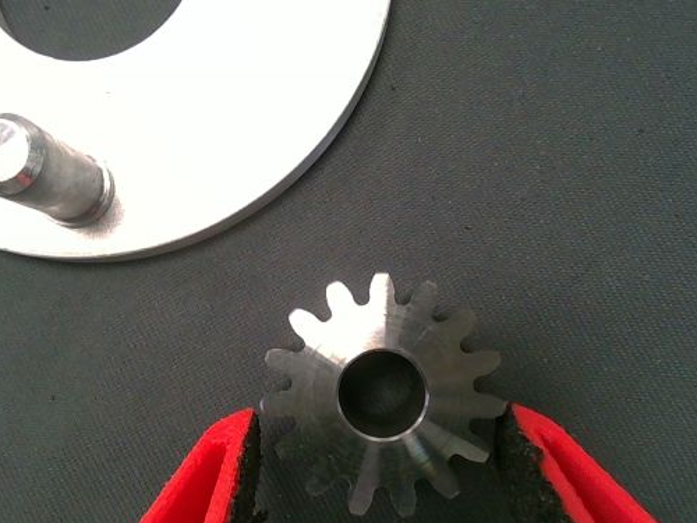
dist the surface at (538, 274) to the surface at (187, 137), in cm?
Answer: 7.9 cm
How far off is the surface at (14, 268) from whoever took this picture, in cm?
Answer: 11.5 cm
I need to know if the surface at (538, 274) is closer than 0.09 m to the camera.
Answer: nope
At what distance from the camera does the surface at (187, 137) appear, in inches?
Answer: 4.4 in
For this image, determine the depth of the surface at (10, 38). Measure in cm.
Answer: 11.8 cm
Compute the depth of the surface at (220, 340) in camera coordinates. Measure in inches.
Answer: 4.4 in
